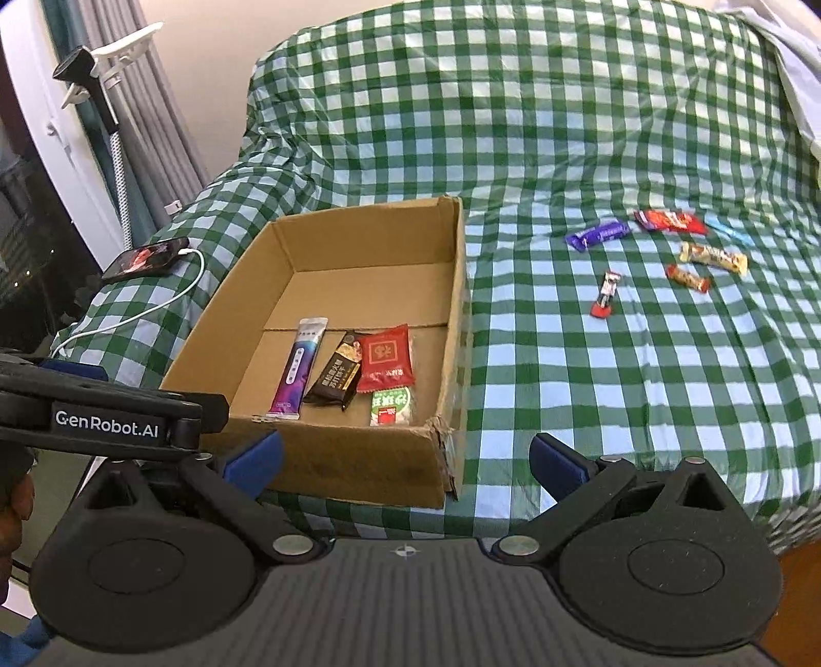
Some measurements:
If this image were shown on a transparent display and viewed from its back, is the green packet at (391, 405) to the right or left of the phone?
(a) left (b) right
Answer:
(a) left
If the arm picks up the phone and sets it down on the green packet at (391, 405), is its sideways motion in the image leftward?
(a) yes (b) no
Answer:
(b) no
